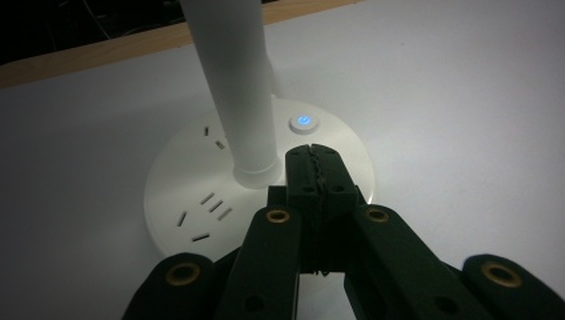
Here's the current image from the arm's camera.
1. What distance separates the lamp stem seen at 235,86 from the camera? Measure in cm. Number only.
9.7
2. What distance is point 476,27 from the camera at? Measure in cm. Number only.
27.8
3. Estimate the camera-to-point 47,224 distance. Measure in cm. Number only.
16.7
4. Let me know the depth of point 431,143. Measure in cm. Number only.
18.9
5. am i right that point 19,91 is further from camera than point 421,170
yes
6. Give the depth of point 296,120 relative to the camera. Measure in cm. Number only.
16.3
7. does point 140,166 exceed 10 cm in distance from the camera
yes
